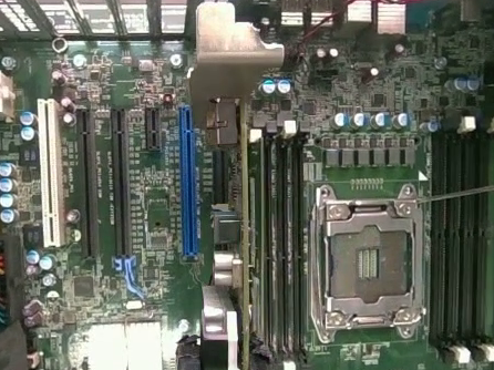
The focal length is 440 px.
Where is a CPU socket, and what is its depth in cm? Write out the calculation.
Location: (364, 240)
Endpoints: (365, 201), (367, 327)
Span in pixels = √((367 − 365)² + (327 − 201)²) = 126 px
Physical span ≈ 8.2 cm
Distance from the camera = focal length × physical span / span in pixels = 440 × 8.2 / 126 = 28.6 cm
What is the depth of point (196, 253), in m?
0.270
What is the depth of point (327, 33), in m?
0.268
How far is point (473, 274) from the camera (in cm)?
28.9
